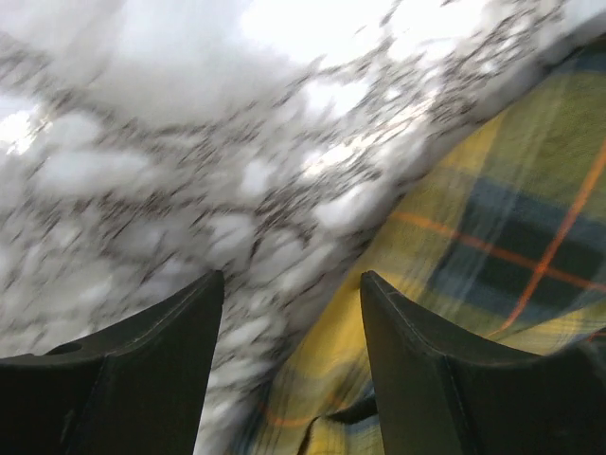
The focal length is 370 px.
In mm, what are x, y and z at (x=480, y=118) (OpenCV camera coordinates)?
(81, -52, 170)

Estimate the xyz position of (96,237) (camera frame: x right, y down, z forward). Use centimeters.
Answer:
(-7.3, 0.2, 12.9)

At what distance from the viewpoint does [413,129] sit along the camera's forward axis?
0.16 metres

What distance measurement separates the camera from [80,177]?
0.394 feet

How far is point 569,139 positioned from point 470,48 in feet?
0.18

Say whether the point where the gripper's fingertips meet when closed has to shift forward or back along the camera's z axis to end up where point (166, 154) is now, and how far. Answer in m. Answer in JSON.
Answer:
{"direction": "back", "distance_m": 0.022}

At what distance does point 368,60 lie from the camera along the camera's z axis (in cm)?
14.0

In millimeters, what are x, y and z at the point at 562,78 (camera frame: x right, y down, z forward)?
(100, -59, 142)

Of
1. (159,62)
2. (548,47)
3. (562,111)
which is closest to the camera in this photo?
(159,62)

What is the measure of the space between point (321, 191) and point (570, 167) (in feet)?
0.31

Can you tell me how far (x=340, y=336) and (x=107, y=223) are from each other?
0.10 m

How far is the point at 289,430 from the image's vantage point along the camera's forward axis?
0.18 meters

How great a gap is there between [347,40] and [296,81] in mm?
24

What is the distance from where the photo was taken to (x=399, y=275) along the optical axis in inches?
6.00

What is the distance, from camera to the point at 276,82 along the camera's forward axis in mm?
131

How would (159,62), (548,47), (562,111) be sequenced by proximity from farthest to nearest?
1. (548,47)
2. (562,111)
3. (159,62)

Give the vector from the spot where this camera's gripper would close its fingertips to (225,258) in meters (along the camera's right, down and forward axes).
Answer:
(-0.026, -0.008, 0.001)

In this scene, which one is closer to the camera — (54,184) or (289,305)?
(54,184)

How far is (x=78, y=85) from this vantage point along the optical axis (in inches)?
4.35

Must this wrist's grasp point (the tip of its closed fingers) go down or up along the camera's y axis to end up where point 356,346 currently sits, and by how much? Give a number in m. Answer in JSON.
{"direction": "down", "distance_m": 0.032}

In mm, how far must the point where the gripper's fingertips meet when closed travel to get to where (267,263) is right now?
15

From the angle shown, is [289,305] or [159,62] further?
[289,305]

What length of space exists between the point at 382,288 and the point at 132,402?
3.04 inches

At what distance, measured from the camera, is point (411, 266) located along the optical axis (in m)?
0.15

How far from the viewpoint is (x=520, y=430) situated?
0.04 m

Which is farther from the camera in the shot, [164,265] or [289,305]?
[289,305]

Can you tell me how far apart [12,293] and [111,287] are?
0.100 ft
